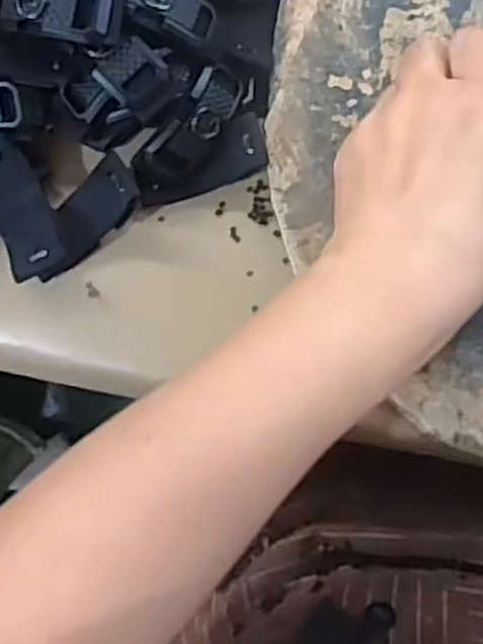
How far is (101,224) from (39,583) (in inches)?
5.88

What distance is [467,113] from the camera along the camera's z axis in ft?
0.864

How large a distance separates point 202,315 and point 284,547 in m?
0.136

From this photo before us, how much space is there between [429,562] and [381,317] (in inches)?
7.28

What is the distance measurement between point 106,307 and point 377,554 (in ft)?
0.586

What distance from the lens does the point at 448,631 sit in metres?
0.355

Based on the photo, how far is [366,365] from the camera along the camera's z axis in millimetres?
255

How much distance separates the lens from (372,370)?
0.256 metres

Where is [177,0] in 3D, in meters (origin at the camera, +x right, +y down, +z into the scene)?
(-0.028, -0.139, 0.318)

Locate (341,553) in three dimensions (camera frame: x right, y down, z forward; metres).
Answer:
(0.053, 0.114, 0.411)

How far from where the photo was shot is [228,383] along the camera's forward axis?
0.269 m

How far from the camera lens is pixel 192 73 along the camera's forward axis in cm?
33.5

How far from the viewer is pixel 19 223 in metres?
0.367

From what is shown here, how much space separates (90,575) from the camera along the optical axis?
274mm

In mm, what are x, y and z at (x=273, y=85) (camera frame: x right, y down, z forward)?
(14, -111, 347)

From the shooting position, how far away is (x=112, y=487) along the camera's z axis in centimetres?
27.5
